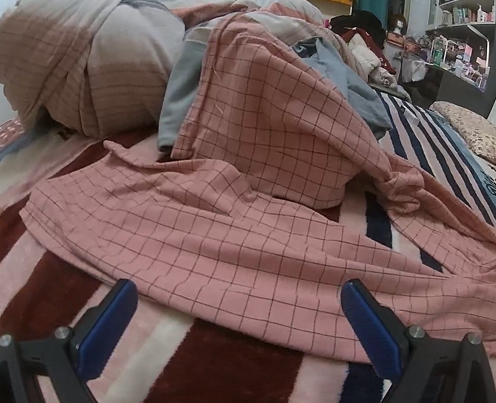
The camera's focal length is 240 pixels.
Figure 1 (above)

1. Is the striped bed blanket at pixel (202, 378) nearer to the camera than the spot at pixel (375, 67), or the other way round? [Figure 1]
the striped bed blanket at pixel (202, 378)
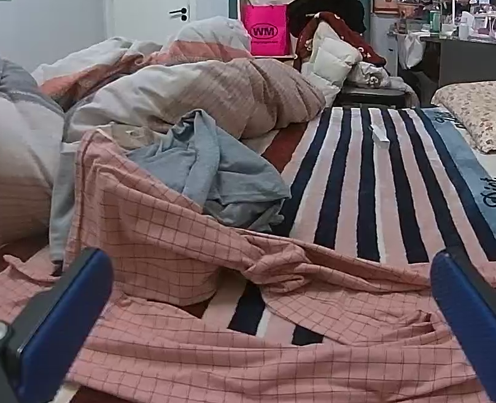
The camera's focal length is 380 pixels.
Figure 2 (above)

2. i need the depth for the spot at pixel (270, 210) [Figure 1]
roughly 23.3 centimeters
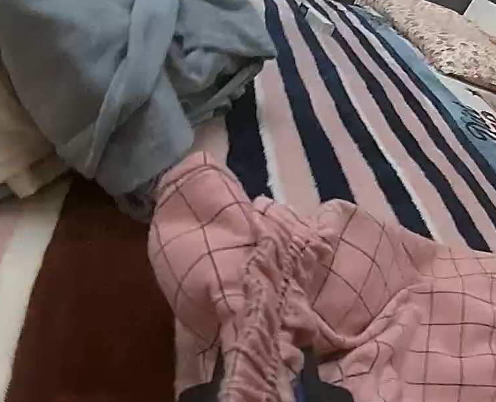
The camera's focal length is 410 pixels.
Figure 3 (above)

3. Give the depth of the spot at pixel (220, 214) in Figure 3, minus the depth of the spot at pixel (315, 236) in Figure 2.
-45.0 centimeters
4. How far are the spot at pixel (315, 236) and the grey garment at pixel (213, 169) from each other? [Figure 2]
roughly 19.5 centimeters
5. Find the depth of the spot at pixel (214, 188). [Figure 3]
roughly 13.5 centimeters
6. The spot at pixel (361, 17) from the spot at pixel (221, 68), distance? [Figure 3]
roughly 90.5 centimeters
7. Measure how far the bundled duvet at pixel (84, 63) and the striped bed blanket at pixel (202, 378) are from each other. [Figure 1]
roughly 39.5 centimeters
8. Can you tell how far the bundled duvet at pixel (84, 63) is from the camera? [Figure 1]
roughly 24.6 centimeters
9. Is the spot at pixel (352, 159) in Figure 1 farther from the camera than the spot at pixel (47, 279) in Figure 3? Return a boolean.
true
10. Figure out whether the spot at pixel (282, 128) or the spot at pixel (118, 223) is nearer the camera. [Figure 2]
the spot at pixel (118, 223)
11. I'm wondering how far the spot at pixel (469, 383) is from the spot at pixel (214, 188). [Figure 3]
roughly 13.3 centimeters
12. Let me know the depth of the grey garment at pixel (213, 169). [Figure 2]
roughly 51.0 centimeters
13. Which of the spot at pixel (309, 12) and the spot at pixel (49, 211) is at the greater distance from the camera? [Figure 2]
the spot at pixel (309, 12)
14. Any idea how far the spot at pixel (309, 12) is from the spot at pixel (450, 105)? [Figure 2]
roughly 123.7 centimeters
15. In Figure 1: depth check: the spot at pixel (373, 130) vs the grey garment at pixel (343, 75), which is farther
the spot at pixel (373, 130)
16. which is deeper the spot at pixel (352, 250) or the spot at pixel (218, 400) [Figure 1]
the spot at pixel (352, 250)
